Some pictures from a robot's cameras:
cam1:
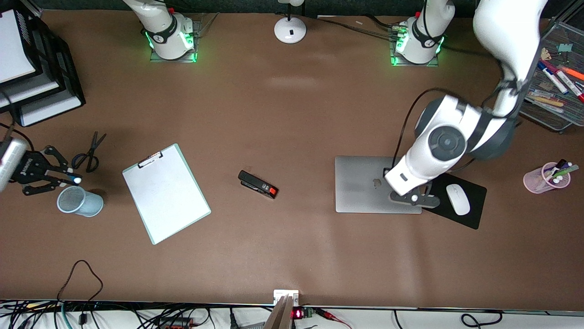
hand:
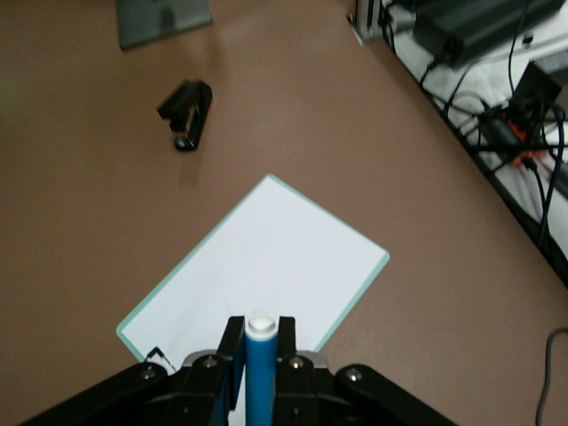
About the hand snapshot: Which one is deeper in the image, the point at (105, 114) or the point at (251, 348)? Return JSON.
{"value": "point at (105, 114)"}
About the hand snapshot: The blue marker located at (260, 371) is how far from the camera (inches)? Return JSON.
{"value_in": 5.8}
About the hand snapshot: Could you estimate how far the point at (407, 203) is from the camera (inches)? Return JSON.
{"value_in": 19.1}
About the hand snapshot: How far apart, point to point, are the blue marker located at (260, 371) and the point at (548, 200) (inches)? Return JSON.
{"value_in": 18.6}
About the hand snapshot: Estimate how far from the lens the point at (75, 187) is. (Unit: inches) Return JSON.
{"value_in": 22.7}
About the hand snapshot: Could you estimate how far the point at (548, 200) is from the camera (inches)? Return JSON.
{"value_in": 17.5}
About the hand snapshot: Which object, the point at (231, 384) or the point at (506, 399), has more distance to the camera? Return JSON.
{"value": "point at (506, 399)"}
